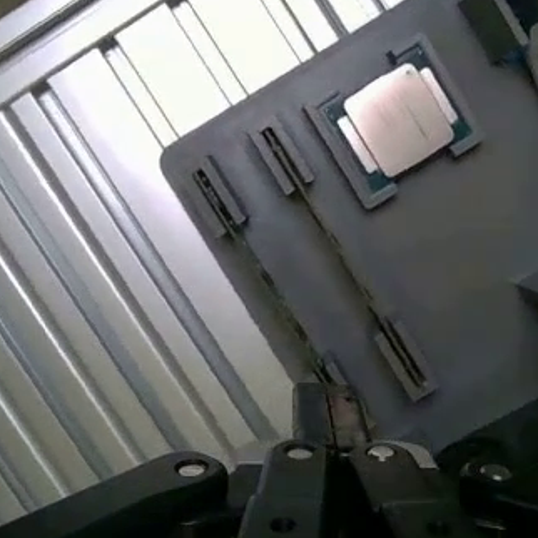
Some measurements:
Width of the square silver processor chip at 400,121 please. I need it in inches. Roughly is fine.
I'd estimate 2 inches.
